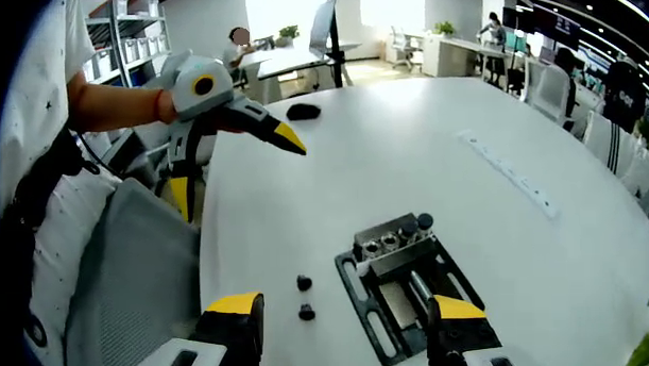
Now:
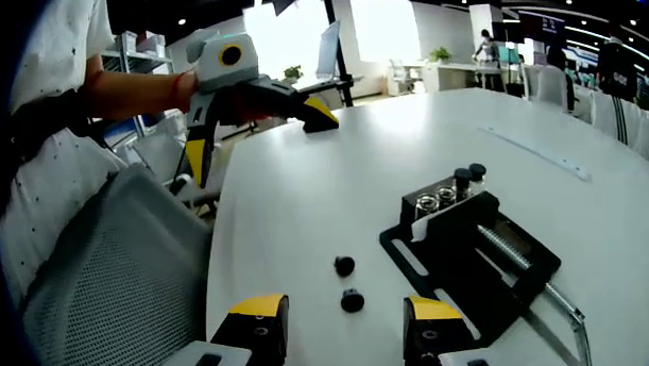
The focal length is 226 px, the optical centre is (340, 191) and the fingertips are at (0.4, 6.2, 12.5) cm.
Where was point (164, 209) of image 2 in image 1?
[157, 216]
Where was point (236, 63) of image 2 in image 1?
[209, 92]
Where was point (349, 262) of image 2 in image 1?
[308, 281]
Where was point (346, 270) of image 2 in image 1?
[305, 287]
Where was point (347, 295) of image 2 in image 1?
[303, 309]
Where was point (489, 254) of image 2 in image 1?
[419, 295]
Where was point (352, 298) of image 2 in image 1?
[306, 312]
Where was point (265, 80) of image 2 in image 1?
[239, 101]
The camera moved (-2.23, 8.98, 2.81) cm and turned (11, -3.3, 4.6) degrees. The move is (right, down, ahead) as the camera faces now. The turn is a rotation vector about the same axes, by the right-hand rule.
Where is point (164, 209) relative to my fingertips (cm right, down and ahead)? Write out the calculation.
Match in image 1: (157, 216)
Lens distortion: too large to triangulate
Depth ≈ 23.7 cm
Right of the camera ≈ -23.9 cm
Down from the camera ≈ 2.4 cm
From the fingertips = (right, down, depth) - fingertips = (-23.9, 2.4, 23.7) - (0.4, 6.2, 12.5) = (-24.3, -3.8, 11.2) cm
If I closed now, would that point be between the fingertips? no
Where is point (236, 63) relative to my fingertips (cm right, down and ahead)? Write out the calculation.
Match in image 1: (209, 92)
Lens distortion: too large to triangulate
Depth ≈ 20.6 cm
Right of the camera ≈ -11.8 cm
Down from the camera ≈ -14.4 cm
From the fingertips = (right, down, depth) - fingertips = (-11.8, -14.4, 20.6) - (0.4, 6.2, 12.5) = (-12.2, -20.6, 8.1) cm
If I closed now, would that point be between the fingertips? no
